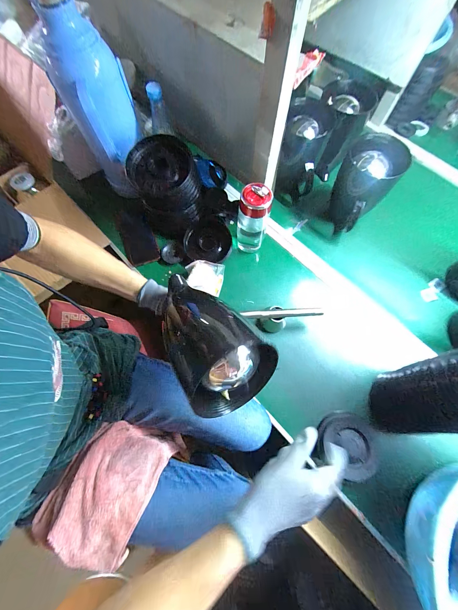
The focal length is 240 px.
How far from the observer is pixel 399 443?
489mm

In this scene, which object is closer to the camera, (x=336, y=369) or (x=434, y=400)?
(x=434, y=400)

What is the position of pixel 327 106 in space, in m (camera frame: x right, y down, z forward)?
(0.259, -0.525, 0.641)

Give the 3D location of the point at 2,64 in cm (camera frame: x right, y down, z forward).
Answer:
(-54.6, -57.8, 58.5)

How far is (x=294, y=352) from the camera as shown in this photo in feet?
1.865

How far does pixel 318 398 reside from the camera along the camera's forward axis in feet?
1.786

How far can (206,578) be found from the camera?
255 millimetres

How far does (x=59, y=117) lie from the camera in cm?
54.7

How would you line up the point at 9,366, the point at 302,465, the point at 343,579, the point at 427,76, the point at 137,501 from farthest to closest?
the point at 427,76 > the point at 343,579 > the point at 137,501 > the point at 302,465 > the point at 9,366

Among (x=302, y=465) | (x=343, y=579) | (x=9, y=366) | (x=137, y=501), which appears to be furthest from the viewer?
(x=343, y=579)

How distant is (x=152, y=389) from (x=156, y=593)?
0.270m

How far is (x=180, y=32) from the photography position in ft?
1.514

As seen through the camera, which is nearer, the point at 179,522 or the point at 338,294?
the point at 179,522

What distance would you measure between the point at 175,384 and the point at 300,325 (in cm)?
31.6

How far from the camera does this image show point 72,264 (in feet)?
1.285

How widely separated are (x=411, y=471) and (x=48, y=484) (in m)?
0.646

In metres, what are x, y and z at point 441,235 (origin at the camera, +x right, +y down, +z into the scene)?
(0.646, -0.212, 0.739)

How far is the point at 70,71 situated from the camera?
430 mm

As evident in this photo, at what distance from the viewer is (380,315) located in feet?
2.083

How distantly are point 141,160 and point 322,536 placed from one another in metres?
0.851

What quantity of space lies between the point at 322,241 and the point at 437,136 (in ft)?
1.978

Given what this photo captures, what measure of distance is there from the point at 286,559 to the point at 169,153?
3.060ft
